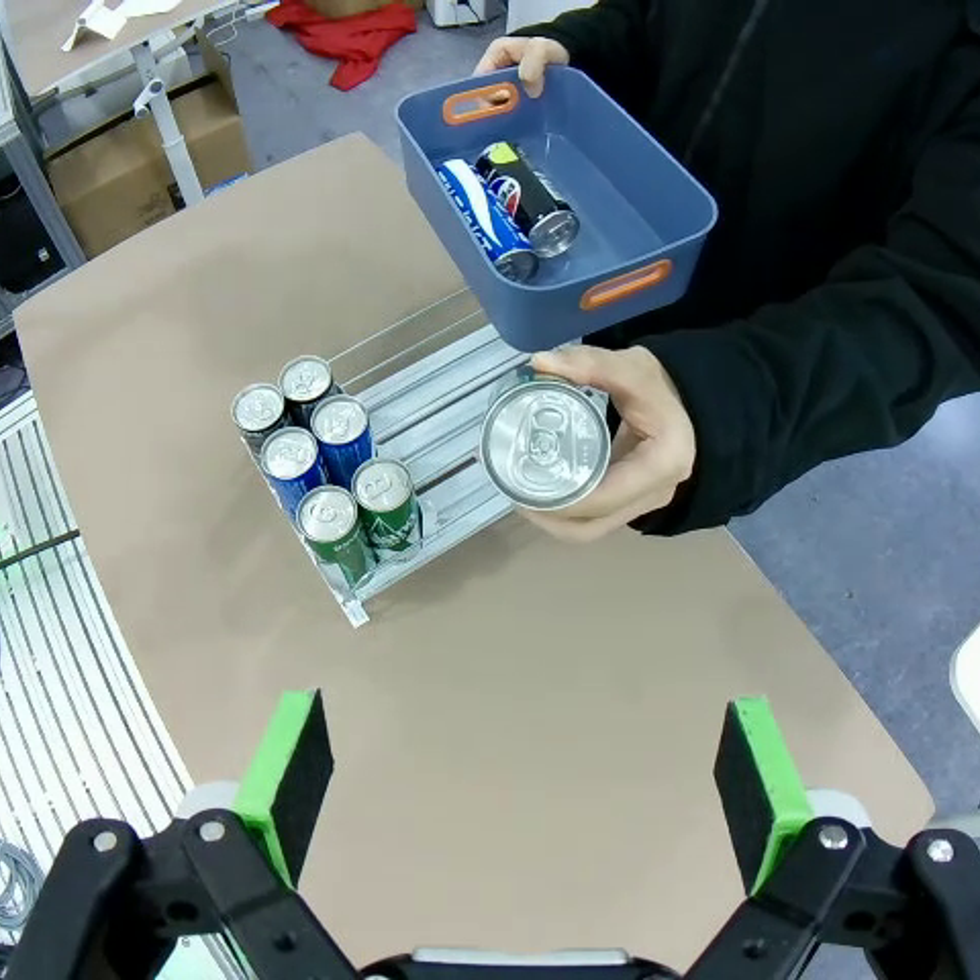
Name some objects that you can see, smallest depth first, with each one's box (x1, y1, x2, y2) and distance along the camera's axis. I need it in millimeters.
blue soda can: [437, 159, 539, 282], 570 mm
black soda can: [476, 141, 580, 259], 581 mm
green soda can: [296, 486, 376, 586], 598 mm
green soda can: [353, 459, 421, 553], 610 mm
blue soda can: [259, 427, 325, 519], 620 mm
blue soda can: [310, 394, 374, 490], 636 mm
metal can rack: [290, 290, 529, 629], 817 mm
cardboard box: [49, 57, 251, 257], 1701 mm
red cloth: [267, 0, 416, 90], 2428 mm

